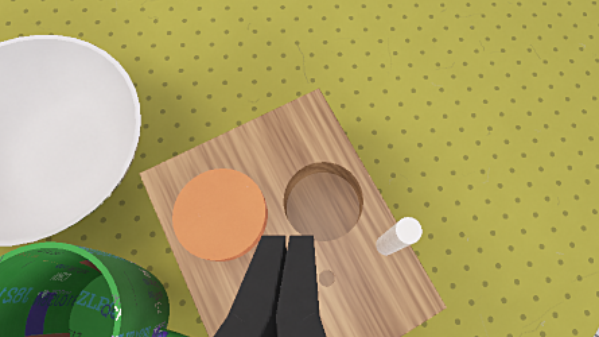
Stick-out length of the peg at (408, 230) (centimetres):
6.5
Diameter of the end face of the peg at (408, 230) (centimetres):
1.1
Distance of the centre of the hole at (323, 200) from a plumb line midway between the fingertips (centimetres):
4.1
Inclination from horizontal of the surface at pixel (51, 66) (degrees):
50
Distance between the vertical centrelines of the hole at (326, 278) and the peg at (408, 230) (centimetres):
3.7
